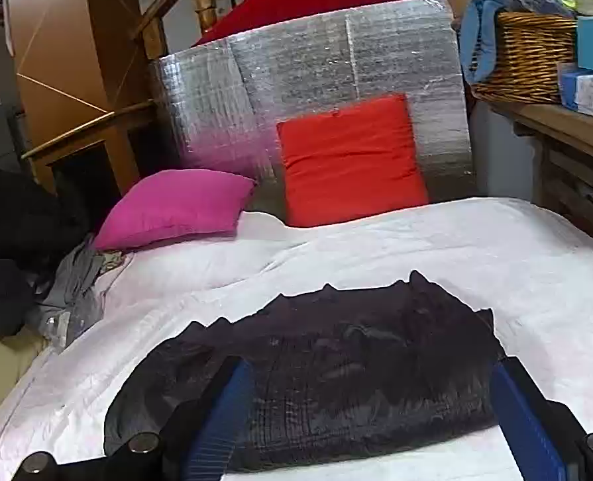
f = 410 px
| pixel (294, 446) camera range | 39cm |
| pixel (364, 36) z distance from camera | 110cm |
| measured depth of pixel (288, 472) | 41cm |
